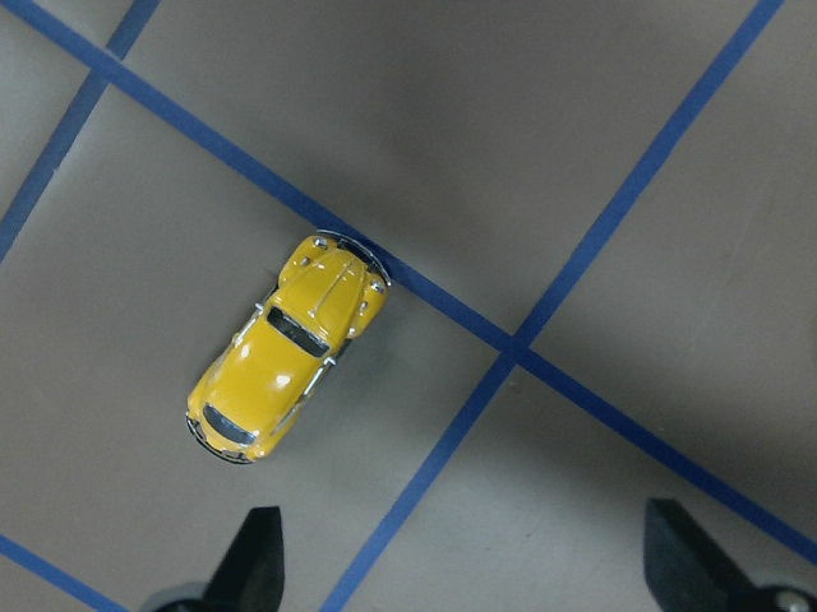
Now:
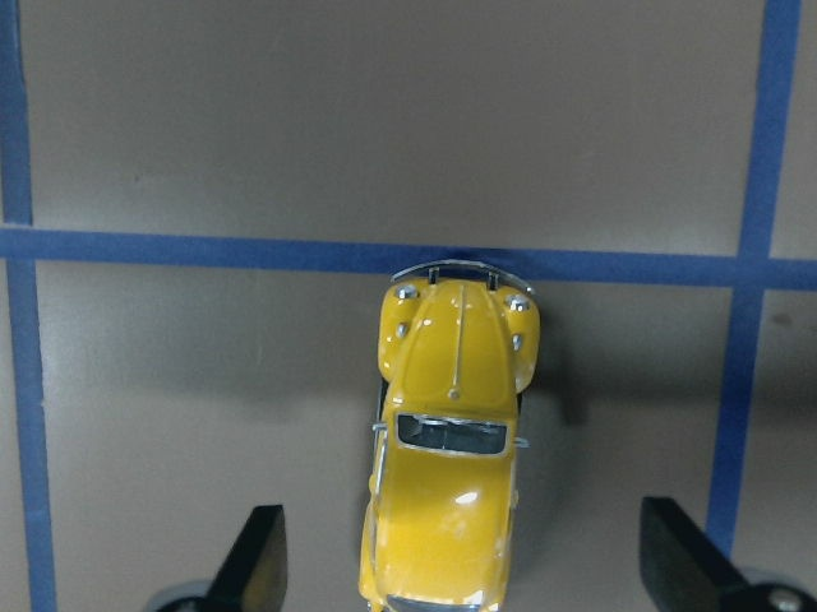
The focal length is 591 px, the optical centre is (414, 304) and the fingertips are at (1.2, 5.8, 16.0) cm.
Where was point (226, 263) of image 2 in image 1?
[226, 160]
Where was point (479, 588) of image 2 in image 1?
[258, 429]
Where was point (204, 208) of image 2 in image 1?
[233, 120]
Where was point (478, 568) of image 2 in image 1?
[264, 418]
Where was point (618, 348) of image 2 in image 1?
[419, 348]
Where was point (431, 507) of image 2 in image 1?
[263, 365]
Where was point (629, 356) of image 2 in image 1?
[423, 357]
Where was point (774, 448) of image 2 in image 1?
[477, 451]
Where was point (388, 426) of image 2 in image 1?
[264, 309]
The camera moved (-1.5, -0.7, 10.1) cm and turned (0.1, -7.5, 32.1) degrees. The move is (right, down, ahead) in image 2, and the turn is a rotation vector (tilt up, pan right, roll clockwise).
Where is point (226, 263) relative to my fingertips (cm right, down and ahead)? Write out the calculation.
Same point in image 1: (226, 160)
Lens distortion: small
Without the rotation = (226, 160) rotated by (-0.1, 7.5, -32.1) degrees = (260, 263)
Parallax in x = 260 − 226 = 34 px
Pixels from centre = 260 − 414 = -154 px
Depth = (focal length × move right − pixels from centre × move ahead) ÷ parallax = (591 × (-1.5) − (-154) × 10.1) ÷ 34 = (-886.5 − (-1555.4)) ÷ 34 = 668.9 ÷ 34 = 19.7 cm
Right of the camera = (x − centre x) × depth ÷ focal length = (226 − 414) × 19.7 ÷ 591 = -6.3 cm
Down from the camera = (y − centre y) × depth ÷ focal length = (263 − 304) × 19.7 ÷ 591 = -1.4 cm
Offset = (right, down, depth) − fingertips = (-6.3, -1.4, 19.7) − (1.2, 5.8, 16.0) = (-7.5, -7.2, 3.7) cm
Between the fingers? no
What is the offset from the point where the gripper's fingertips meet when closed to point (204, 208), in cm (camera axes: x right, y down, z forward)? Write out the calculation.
Same point in image 1: (233, 120)
Lens distortion: small
Without the rotation = (233, 120) rotated by (-0.1, 7.5, -32.1) degrees = (245, 227)
Parallax in x = 245 − 204 = 41 px
Pixels from centre = 245 − 414 = -169 px
Depth = (focal length × move right − pixels from centre × move ahead) ÷ parallax = (591 × (-1.5) − (-169) × 10.1) ÷ 41 = (-886.5 − (-1706.9)) ÷ 41 = 820.4 ÷ 41 = 20.0 cm
Right of the camera = (x − centre x) × depth ÷ focal length = (204 − 414) × 20.0 ÷ 591 = -7.1 cm
Down from the camera = (y − centre y) × depth ÷ focal length = (208 − 304) × 20.0 ÷ 591 = -3.2 cm
Offset = (right, down, depth) − fingertips = (-7.1, -3.2, 20.0) − (1.2, 5.8, 16.0) = (-8.3, -9.0, 4.0) cm
Between the fingers? no
